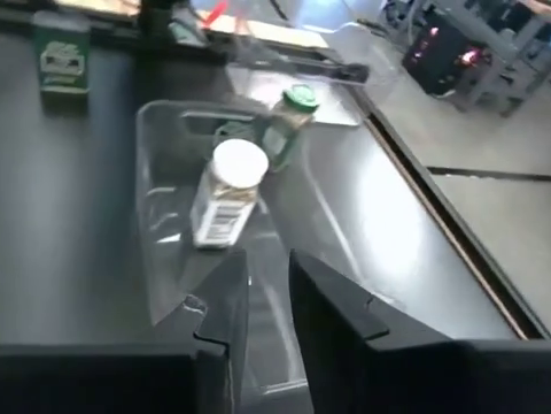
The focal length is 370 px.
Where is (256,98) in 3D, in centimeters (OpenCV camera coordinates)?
(-3.0, -16.6, 56.8)

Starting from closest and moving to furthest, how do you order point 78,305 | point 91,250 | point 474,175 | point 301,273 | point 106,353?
point 106,353 → point 301,273 → point 78,305 → point 91,250 → point 474,175

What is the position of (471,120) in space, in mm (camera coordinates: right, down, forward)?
(1567, -699, 3139)

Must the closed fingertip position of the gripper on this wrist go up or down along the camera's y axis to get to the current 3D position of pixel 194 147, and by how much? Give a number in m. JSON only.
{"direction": "up", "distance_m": 0.079}

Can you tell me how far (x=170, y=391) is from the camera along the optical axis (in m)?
0.034

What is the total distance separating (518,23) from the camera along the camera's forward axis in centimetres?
311.5

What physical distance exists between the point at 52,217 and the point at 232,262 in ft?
1.014

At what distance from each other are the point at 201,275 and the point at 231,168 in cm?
11.4

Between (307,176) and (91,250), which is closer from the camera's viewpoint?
(91,250)

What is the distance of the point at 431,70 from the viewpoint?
10.396ft

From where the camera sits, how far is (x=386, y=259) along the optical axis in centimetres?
46.4

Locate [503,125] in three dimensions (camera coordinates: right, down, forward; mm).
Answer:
(1908, -682, 3302)

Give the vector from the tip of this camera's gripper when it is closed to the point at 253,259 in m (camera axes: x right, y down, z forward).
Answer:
(-0.024, 0.036, 0.276)

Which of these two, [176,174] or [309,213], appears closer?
[176,174]

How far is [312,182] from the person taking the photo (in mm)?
509

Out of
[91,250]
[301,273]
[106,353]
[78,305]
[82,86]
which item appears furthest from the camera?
[82,86]

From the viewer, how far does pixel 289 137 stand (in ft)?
1.461

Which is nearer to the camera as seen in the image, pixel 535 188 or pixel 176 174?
pixel 176 174

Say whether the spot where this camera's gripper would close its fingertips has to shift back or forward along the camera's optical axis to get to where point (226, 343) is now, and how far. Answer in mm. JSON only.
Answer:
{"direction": "back", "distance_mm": 52}

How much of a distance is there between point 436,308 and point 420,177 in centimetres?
22.5

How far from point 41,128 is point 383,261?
42.6cm

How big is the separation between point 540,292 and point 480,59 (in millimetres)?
1980

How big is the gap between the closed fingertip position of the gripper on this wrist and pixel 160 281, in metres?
0.251

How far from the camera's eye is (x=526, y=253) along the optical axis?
84.84 inches

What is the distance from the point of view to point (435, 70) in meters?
3.129

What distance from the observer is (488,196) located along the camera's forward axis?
2430 mm

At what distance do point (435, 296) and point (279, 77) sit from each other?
36.5 centimetres
